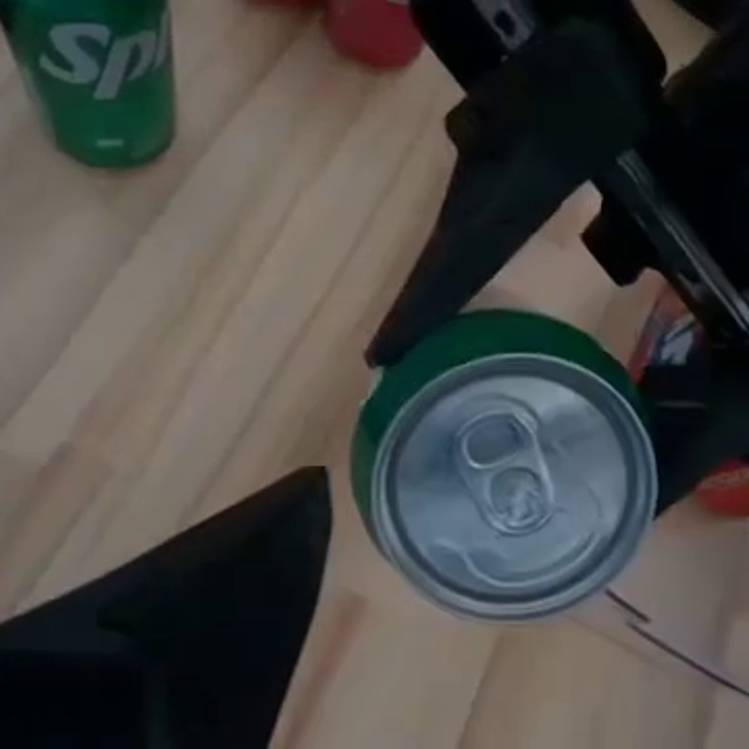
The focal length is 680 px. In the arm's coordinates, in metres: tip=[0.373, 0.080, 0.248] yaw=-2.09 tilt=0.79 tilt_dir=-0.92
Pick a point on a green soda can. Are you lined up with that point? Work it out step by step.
Green soda can: pixel (502, 489)
Going straight down, the gripper lands at: (485, 520)
Error right in the picture ~ 0.003 m
Error up in the picture ~ 0.005 m
Picture right, in the arm's axes = (cos(yaw), sin(yaw)) = (cos(-2.09), sin(-2.09)) = (-0.496, -0.868)
Picture up, in the arm's axes = (-sin(yaw), cos(yaw)) = (0.868, -0.496)
Move = error right * picture right + error up * picture up = 0.003 * (-0.496, -0.868) + 0.005 * (0.868, -0.496) = (0.003, -0.005) m
Goal = tip + move = (0.373, 0.080) + (0.003, -0.005) = (0.376, 0.075) m
Distance to move = sqrt(0.003**2 + (-0.005)**2) = 0.006 m
Lined up (within 0.02 m)? 0.006 < 0.02, so yes
